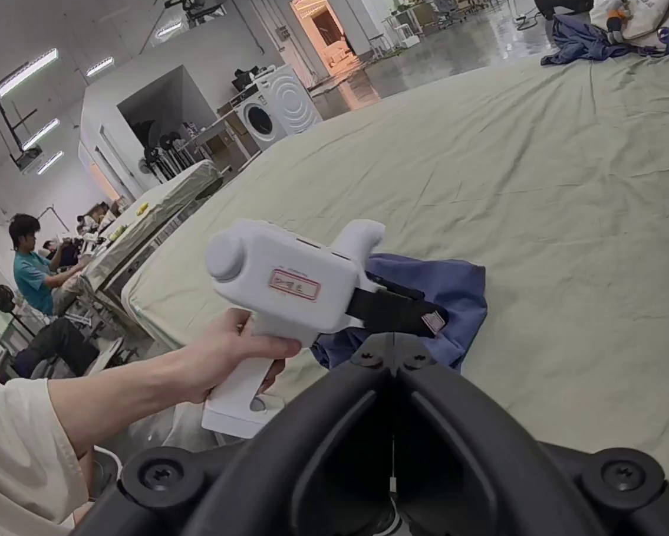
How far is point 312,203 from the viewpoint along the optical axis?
0.80 m

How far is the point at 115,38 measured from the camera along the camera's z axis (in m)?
5.25

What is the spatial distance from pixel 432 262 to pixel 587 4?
13.524 feet

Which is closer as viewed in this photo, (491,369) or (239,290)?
(239,290)

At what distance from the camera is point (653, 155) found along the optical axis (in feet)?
0.96

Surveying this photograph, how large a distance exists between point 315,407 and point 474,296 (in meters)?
0.29

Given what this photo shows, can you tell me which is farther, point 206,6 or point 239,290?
point 206,6

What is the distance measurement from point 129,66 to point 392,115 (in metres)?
7.71

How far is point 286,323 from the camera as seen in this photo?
27.6 centimetres

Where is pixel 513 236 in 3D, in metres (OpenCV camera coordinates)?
(0.224, -0.034, 0.381)

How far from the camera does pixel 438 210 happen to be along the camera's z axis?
50.8 cm

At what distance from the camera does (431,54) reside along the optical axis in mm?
4006

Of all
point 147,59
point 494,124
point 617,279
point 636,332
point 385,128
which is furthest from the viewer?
point 147,59

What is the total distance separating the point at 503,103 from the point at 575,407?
692 mm

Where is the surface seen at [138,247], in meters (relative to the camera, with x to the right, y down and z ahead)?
(-1.249, -0.076, 1.929)

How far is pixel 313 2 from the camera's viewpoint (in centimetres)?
589.1

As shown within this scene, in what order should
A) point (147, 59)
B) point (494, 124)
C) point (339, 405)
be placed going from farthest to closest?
point (147, 59)
point (494, 124)
point (339, 405)

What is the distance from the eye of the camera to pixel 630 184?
0.30m

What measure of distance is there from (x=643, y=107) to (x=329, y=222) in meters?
0.65

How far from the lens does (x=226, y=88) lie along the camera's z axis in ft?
22.28

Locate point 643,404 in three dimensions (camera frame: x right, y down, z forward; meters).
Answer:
(0.230, 0.125, 0.175)

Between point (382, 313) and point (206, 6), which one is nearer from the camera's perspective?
point (382, 313)

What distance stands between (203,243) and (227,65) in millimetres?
7532
